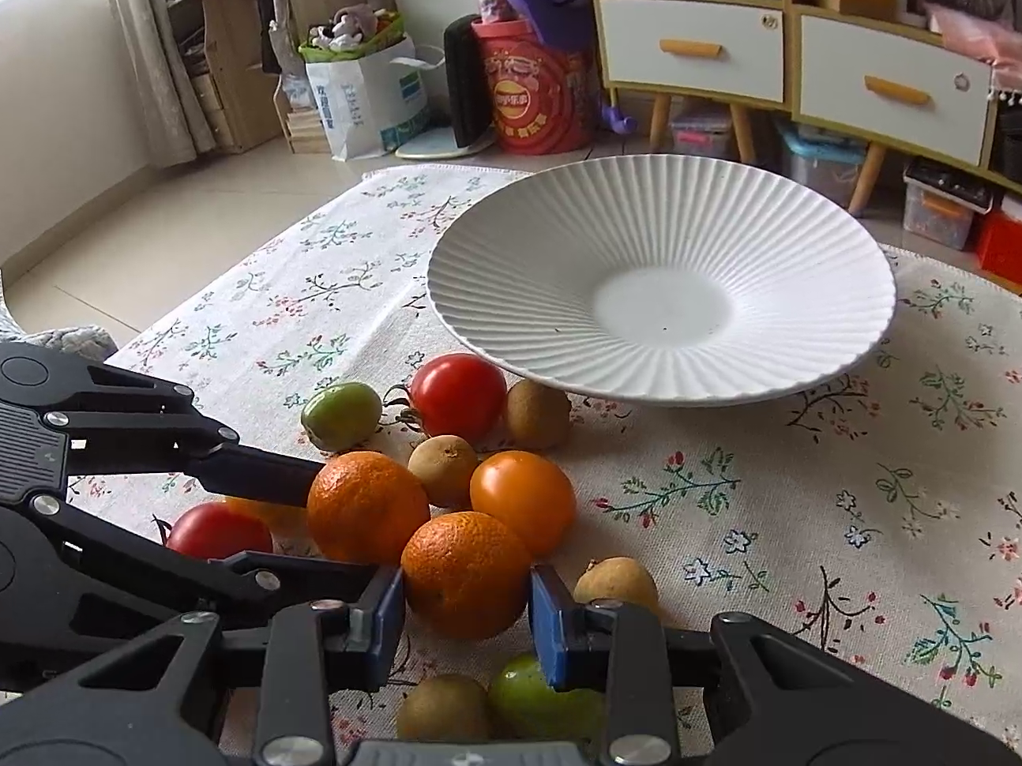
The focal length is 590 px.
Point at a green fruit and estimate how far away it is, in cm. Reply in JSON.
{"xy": [340, 414], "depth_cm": 23.6}
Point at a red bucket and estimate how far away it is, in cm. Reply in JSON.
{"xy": [542, 93], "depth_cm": 116.3}
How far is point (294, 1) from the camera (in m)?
1.26
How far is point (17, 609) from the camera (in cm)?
9.2
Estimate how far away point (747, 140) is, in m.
0.95
